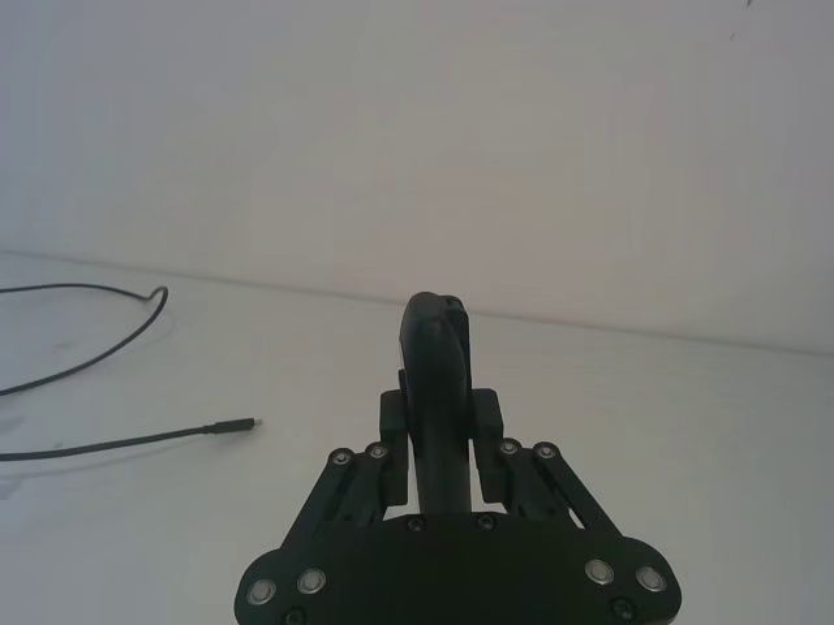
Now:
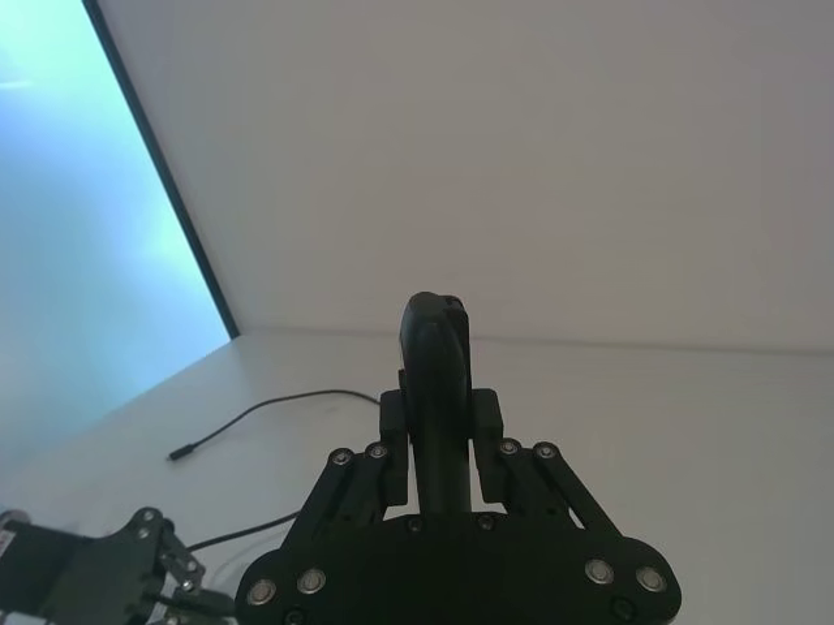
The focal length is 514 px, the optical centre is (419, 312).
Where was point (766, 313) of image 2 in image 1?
[564, 283]
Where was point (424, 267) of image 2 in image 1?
[223, 187]
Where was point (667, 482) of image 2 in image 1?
hidden
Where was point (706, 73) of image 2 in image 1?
[550, 23]
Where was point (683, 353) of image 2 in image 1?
[487, 314]
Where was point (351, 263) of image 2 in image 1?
[129, 168]
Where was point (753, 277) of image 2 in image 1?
[558, 246]
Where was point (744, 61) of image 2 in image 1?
[584, 21]
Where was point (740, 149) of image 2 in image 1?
[567, 111]
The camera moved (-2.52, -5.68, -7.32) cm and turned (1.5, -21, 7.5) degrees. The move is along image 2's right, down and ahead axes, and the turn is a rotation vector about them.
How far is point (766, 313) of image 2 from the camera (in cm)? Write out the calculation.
Match in image 1: (564, 283)
Lens distortion: small
Corrected for the turn = (564, 283) rotated by (-1.5, 21, -7.5) degrees = (796, 256)
Parallax in y = 256 - 313 = -57 px
Pixels from centre = 256 - 312 = -56 px
Depth = (focal length * move down - pixels from centre * move ahead) / parallax = (514 * (-5.68) - (-56) * (-7.32)) / (-57) = (-2919.52 - 409.92) / (-57) = -3329.44 / (-57) = 58.4 cm
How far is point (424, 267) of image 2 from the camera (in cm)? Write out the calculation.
Match in image 1: (223, 187)
Lens distortion: small
Corrected for the turn = (223, 187) rotated by (-1.5, 21, -7.5) degrees = (408, 222)
Parallax in y = 222 - 267 = -45 px
Pixels from centre = 222 - 312 = -90 px
Depth = (focal length * move down - pixels from centre * move ahead) / parallax = (514 * (-5.68) - (-90) * (-7.32)) / (-45) = (-2919.52 - 658.8) / (-45) = -3578.32 / (-45) = 79.5 cm
